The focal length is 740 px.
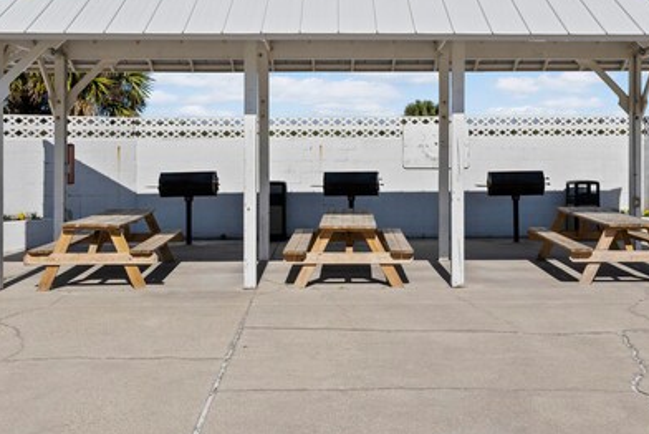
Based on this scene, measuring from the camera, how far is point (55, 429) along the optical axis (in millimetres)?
4033

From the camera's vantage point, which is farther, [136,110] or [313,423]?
[136,110]

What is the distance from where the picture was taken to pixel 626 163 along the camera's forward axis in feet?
41.9

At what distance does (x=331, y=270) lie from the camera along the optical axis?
9.44m

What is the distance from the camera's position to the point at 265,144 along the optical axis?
10.4m

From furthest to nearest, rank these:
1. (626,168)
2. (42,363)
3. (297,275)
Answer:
(626,168) > (297,275) > (42,363)

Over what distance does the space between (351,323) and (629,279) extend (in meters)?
3.97

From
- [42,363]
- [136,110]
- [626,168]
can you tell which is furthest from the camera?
[136,110]

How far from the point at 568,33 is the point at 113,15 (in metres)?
4.84

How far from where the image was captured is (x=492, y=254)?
1081 cm

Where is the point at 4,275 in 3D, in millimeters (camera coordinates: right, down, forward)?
(-3860, 698, 9095)

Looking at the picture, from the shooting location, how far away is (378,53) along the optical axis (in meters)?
9.73

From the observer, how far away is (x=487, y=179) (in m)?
12.8

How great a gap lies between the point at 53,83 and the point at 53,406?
6.93 meters

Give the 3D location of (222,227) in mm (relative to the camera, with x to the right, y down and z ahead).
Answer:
(-1788, 180, 13071)

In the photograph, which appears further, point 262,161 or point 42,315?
point 262,161

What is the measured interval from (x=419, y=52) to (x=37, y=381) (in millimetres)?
6687

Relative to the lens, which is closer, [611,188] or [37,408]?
[37,408]

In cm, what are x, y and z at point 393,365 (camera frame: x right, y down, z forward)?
(48, 103, 519)

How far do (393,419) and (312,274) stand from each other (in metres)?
4.58

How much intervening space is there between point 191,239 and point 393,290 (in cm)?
541

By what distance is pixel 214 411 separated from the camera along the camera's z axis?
4275 mm

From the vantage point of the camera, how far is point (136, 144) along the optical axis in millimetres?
13011
